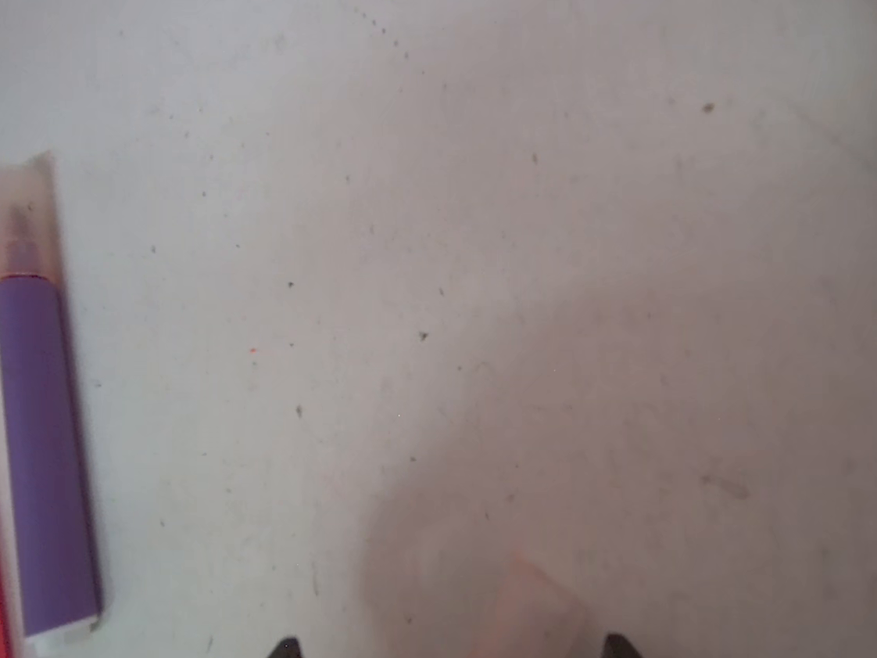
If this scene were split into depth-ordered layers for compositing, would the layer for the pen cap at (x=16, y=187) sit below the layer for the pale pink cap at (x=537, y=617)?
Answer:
yes
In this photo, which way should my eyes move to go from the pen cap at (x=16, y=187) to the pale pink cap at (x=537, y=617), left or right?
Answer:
right
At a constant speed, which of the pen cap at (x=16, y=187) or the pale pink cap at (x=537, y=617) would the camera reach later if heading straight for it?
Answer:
the pen cap
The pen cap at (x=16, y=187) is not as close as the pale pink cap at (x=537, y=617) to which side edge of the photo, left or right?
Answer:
right
